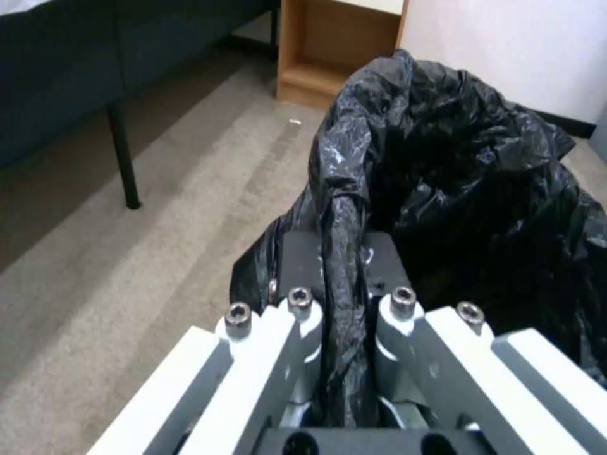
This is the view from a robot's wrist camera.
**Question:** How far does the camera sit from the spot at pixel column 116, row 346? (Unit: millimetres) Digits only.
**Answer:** 464

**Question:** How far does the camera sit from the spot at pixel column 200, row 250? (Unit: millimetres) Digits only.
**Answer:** 614

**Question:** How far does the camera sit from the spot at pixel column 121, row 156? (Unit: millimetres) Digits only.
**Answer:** 619

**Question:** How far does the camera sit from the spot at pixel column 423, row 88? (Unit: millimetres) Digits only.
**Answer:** 159

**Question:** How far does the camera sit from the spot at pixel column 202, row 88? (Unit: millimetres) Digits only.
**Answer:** 1134

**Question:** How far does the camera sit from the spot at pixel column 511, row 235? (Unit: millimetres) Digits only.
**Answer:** 202

